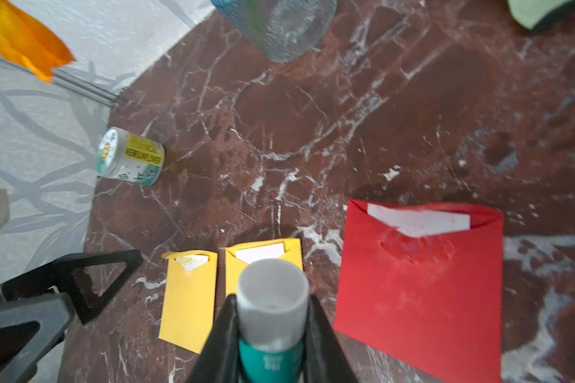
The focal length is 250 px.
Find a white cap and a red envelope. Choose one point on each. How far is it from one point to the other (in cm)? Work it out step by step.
White cap: pixel (274, 287), depth ≈ 7.8 cm
Red envelope: pixel (420, 295), depth ≈ 19.1 cm
Difference across the image ≈ 12.8 cm
Depth difference = 19.1 - 7.8 = 11.3 cm
Total distance = sqrt(difference across the image^2 + depth difference^2) = sqrt(12.8^2 + 11.3^2) = 17.1 cm
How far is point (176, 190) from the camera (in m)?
0.426
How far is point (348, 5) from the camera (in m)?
0.306
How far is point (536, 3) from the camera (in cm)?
18.6
